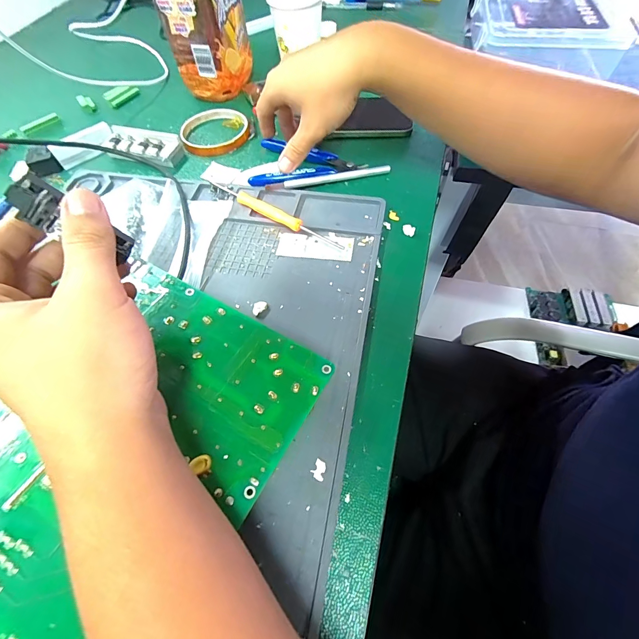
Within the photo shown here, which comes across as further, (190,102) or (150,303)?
(190,102)

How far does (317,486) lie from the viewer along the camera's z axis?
0.209 m

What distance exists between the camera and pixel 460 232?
1.453 feet

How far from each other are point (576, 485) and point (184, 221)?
1.390ft

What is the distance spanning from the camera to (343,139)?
1.300ft

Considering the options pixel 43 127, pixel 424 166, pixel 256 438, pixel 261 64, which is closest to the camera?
pixel 256 438

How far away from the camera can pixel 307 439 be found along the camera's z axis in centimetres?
22.2

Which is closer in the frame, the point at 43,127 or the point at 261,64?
the point at 43,127

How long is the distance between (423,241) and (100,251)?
25.7 cm

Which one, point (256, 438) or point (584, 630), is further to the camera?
point (584, 630)

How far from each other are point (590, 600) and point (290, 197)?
0.411 metres

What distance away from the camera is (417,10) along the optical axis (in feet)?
1.989

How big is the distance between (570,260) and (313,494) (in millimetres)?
1466

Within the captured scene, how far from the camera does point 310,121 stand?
30.1 cm

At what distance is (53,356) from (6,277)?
6.5 cm

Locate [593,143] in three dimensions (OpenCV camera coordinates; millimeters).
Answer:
(223, -143, 275)

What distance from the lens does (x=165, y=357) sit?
220 millimetres

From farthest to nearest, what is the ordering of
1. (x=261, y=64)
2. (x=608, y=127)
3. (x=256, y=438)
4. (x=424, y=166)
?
1. (x=261, y=64)
2. (x=424, y=166)
3. (x=608, y=127)
4. (x=256, y=438)

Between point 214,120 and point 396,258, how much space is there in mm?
318

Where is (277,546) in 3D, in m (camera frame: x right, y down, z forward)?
(-0.024, 0.131, 0.194)

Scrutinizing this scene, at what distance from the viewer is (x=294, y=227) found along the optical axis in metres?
0.315

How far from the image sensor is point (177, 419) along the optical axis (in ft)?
0.655

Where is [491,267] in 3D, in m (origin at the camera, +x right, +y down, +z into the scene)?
(0.655, -0.198, 1.284)
